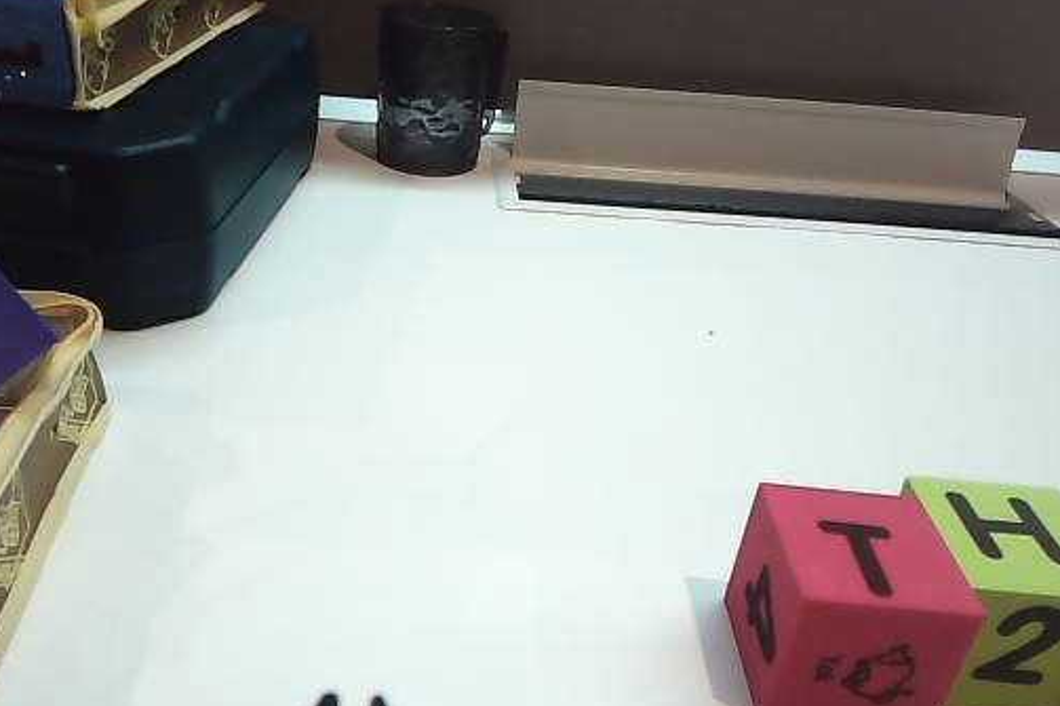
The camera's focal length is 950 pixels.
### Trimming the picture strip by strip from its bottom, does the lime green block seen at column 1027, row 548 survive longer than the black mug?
no

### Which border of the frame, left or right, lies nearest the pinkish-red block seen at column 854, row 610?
right

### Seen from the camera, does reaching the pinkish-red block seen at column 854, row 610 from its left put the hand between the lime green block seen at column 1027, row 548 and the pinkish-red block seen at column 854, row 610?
no

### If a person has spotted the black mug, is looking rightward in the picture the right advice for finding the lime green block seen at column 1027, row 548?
yes

